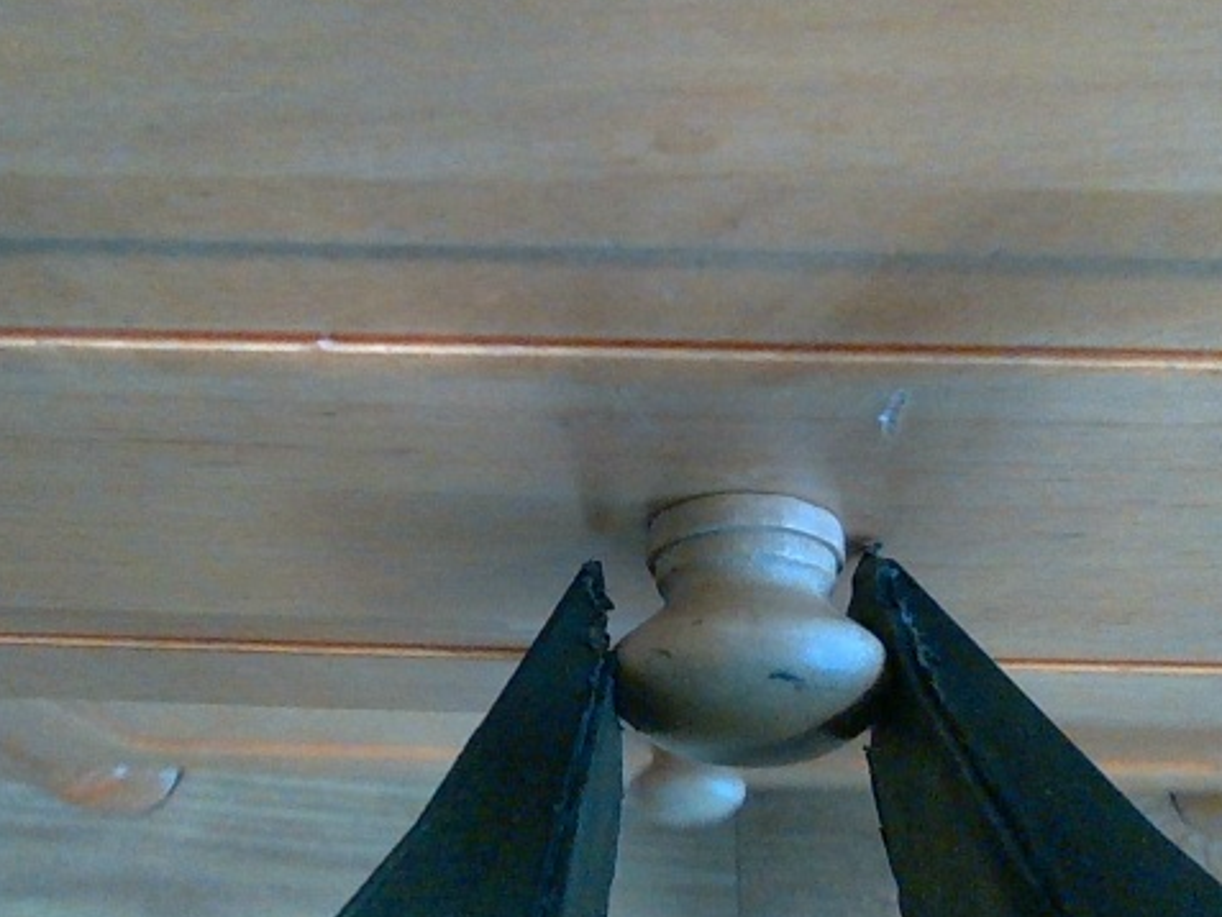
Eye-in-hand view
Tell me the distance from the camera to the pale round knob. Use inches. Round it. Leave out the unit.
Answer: 3
